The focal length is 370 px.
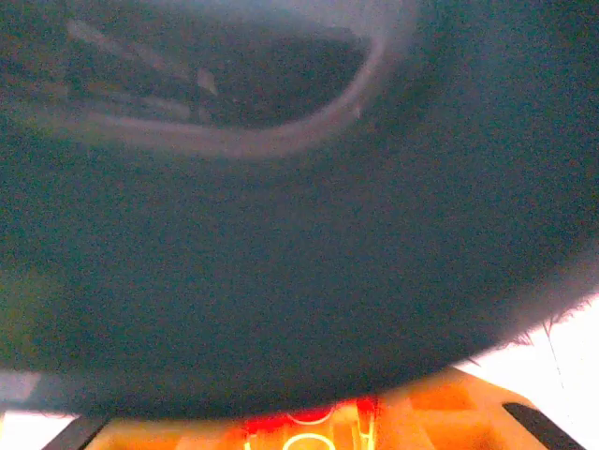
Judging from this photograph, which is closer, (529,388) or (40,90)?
(40,90)

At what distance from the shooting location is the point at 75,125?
8.3 cm

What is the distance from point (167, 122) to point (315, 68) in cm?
3.6

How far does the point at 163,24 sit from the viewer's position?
77 millimetres

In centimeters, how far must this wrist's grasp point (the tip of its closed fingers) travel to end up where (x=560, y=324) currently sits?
7.9

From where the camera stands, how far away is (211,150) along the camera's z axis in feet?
0.281

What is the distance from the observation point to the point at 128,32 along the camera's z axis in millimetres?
77

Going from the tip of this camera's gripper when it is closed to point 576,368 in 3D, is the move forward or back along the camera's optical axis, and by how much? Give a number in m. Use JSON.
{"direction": "forward", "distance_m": 0.022}

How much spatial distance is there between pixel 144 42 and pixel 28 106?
0.030 meters

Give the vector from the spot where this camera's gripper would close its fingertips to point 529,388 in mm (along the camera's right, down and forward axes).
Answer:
(73, 18, 24)

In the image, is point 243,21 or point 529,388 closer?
point 243,21

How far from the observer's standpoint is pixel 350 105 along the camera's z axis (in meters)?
0.082

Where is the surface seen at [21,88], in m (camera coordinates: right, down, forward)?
(-0.062, -0.030, 0.080)

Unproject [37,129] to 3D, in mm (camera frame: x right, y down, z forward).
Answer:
(-60, -22, 82)

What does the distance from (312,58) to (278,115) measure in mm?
14

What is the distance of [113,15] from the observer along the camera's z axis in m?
0.076

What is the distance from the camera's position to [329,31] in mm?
78

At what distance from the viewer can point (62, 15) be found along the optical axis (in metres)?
0.076

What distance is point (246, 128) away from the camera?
0.084m

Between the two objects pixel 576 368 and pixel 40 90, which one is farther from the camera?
pixel 576 368

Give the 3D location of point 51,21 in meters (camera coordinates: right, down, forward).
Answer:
(-0.053, -0.043, 0.076)

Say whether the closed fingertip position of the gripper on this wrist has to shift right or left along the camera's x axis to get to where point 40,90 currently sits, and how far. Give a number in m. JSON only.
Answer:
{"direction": "left", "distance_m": 0.059}

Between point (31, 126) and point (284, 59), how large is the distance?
5.9 centimetres

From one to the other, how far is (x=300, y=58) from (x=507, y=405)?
0.255 feet
